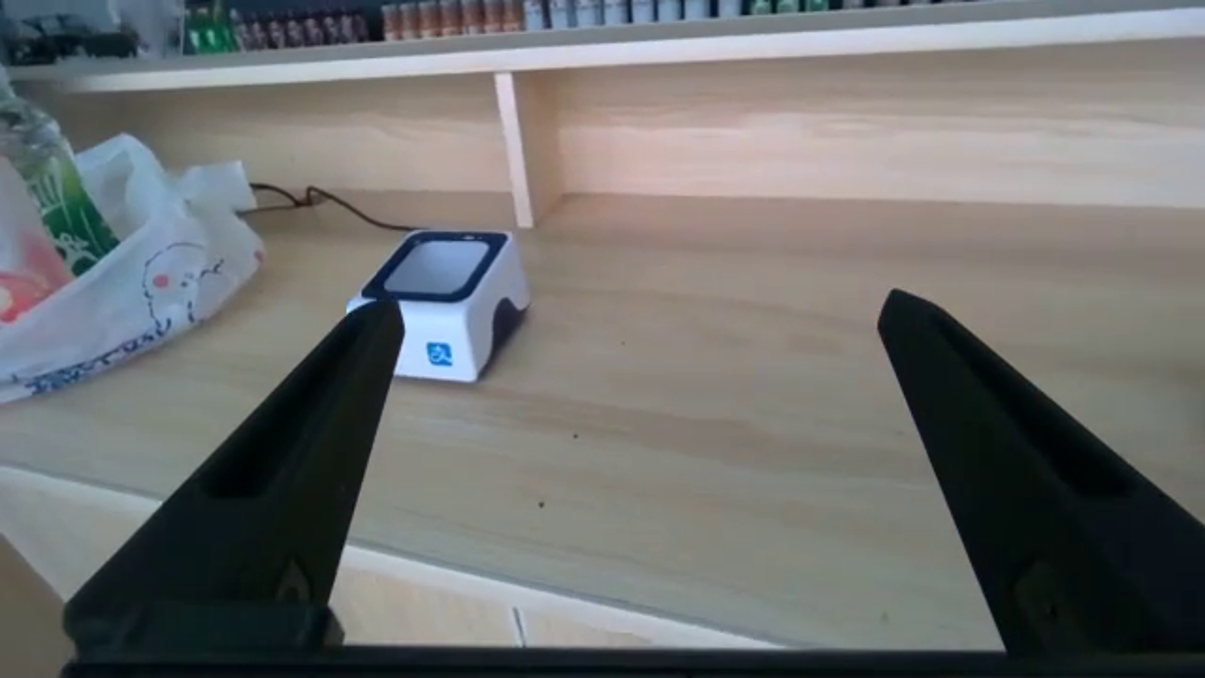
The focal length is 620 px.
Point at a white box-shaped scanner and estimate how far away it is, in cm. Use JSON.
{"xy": [454, 281], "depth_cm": 43.6}
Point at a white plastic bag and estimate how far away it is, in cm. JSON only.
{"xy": [160, 283], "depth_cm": 50.7}
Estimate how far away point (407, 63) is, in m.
0.602
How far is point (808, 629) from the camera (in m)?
0.266
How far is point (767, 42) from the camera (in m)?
0.491
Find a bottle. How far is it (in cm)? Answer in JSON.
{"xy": [34, 149], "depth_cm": 51.5}
